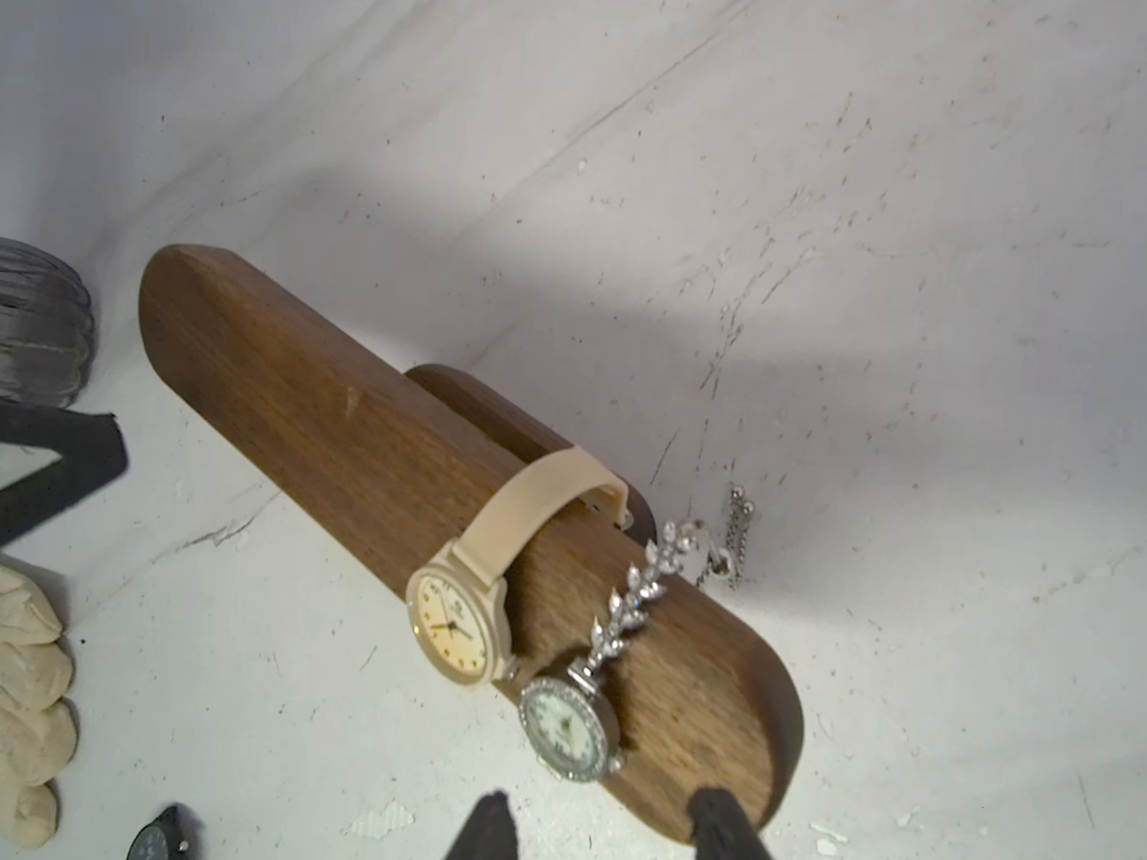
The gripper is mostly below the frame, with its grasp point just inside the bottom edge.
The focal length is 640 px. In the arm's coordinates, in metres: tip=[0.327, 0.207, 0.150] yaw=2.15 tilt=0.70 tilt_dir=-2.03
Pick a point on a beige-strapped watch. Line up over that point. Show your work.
Beige-strapped watch: at (457, 627)
Where the gripper would land: (692, 735)
Error right in the image: about -0.058 m
Error up in the image: about 0.020 m
Image right, in the arm's axes = (cos(yaw), sin(yaw)) = (cos(2.15), sin(2.15)) = (-0.547, 0.837)
Image up, in the arm's axes = (-sin(yaw), cos(yaw)) = (-0.837, -0.547)
Move = error right * image right + error up * image up = -0.058 * (-0.547, 0.837) + 0.020 * (-0.837, -0.547) = (0.015, -0.059) m
Goal = tip + move = (0.327, 0.207) + (0.015, -0.059) = (0.342, 0.148) m
Distance to move = sqrt(0.015^2 + (-0.059)^2) = 0.061 m
Lined up already (within 0.02 m)? 0.061 >= 0.02, so no
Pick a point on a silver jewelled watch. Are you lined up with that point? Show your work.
Silver jewelled watch: at (567, 730)
Where the gripper would land: (692, 735)
Error right in the image: about -0.030 m
Error up in the image: about -0.002 m
Image right, in the arm's axes = (cos(yaw), sin(yaw)) = (cos(2.15), sin(2.15)) = (-0.547, 0.837)
Image up, in the arm's axes = (-sin(yaw), cos(yaw)) = (-0.837, -0.547)
Move = error right * image right + error up * image up = -0.030 * (-0.547, 0.837) + (-0.002) * (-0.837, -0.547) = (0.018, -0.024) m
Goal = tip + move = (0.327, 0.207) + (0.018, -0.024) = (0.345, 0.183) m
Distance to move = sqrt(0.018^2 + (-0.024)^2) = 0.030 m
Lined up (within 0.02 m)? 0.030 >= 0.02, so no
